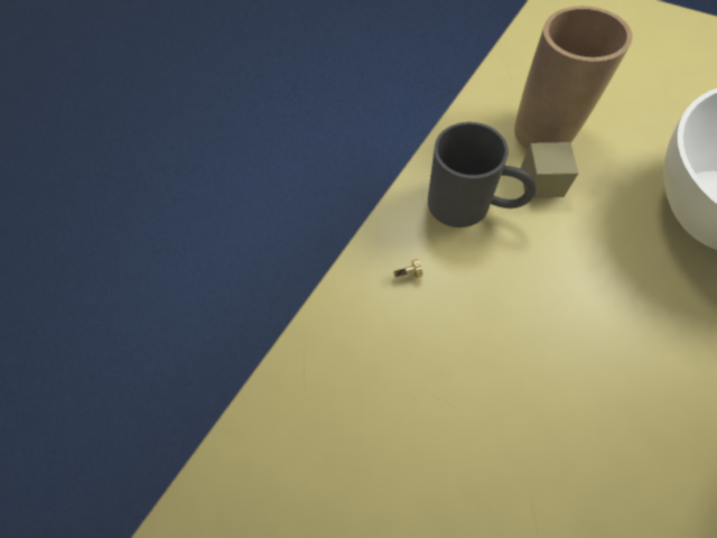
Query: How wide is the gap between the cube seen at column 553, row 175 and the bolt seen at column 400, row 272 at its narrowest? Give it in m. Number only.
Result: 0.147
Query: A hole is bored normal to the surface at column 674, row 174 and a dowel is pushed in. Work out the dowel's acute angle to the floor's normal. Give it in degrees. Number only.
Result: 78
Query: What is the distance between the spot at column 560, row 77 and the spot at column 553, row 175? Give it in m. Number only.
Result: 0.092
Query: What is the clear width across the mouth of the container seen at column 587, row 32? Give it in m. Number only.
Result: 0.070
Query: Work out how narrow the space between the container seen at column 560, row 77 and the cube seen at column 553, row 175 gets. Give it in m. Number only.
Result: 0.017
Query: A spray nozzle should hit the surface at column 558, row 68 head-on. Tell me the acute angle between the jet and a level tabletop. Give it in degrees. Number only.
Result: 0
